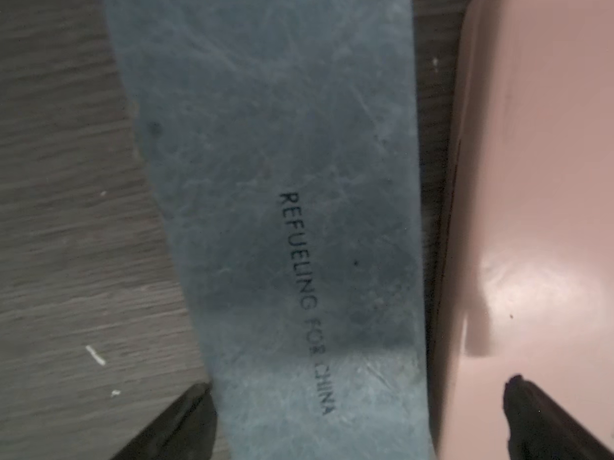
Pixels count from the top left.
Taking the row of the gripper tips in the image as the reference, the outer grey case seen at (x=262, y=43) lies above it.
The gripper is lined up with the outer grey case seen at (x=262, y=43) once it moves 2.0 cm left and 8.7 cm up.
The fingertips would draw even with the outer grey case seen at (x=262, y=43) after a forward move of 1.7 cm.
